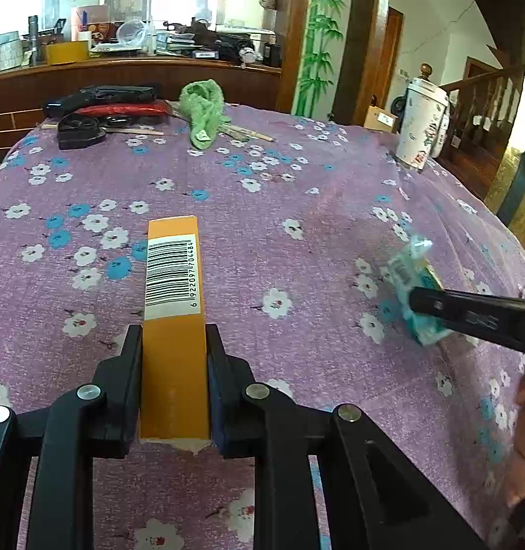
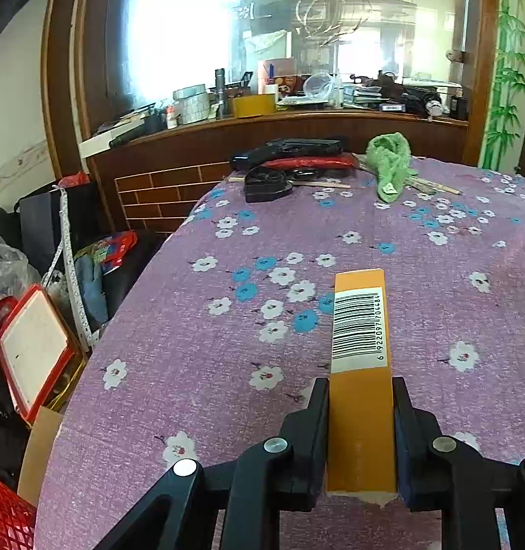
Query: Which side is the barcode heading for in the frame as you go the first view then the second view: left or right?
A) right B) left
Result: A
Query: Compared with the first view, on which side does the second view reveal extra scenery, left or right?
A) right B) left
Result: B
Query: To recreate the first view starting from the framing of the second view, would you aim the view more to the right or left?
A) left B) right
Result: B
